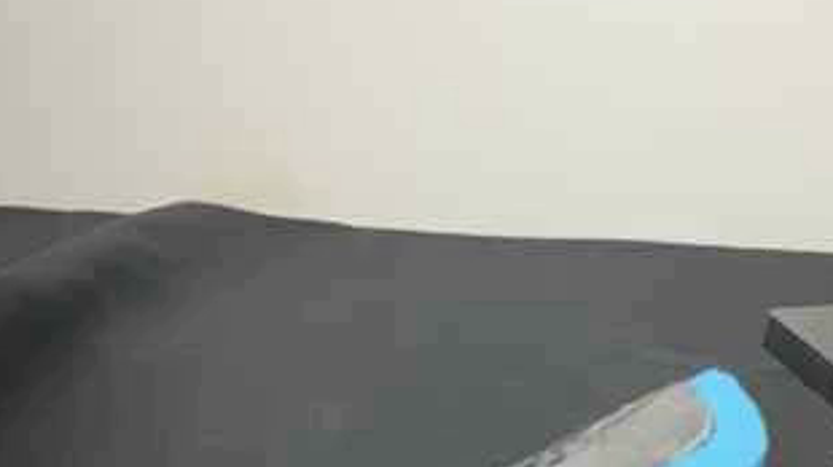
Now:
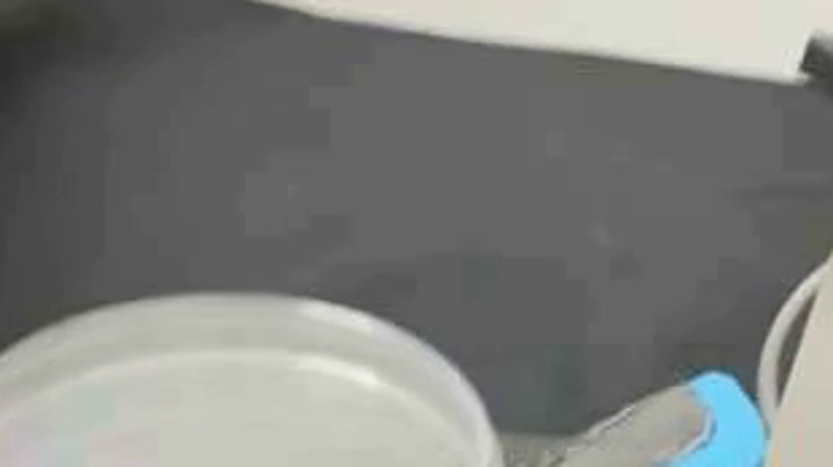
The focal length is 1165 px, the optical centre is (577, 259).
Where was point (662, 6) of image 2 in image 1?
[670, 196]
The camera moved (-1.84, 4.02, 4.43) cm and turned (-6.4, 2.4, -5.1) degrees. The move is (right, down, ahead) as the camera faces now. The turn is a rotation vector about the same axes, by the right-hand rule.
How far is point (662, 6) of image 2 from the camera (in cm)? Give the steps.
Same point in image 1: (670, 196)
Lens distortion: small
Without the rotation = (670, 196) rotated by (6.4, -2.4, 5.1) degrees = (633, 71)
Shift in y = 71 - 6 = 65 px
Pixels from centre = 71 - 259 = -188 px
Depth = (focal length * move down - pixels from centre * move ahead) / shift = (1165 * 4.02 - (-188) * 4.43) / 65 = (4683.3 - (-832.84)) / 65 = 5516.14 / 65 = 84.9 cm
